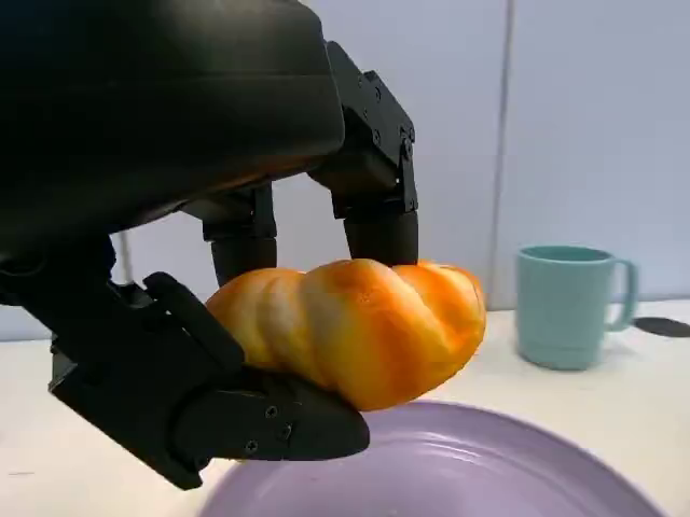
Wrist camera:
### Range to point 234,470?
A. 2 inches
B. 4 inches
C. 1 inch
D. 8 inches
D

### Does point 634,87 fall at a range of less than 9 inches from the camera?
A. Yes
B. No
B

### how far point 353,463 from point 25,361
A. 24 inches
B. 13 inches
B

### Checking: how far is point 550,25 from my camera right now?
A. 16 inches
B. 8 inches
A

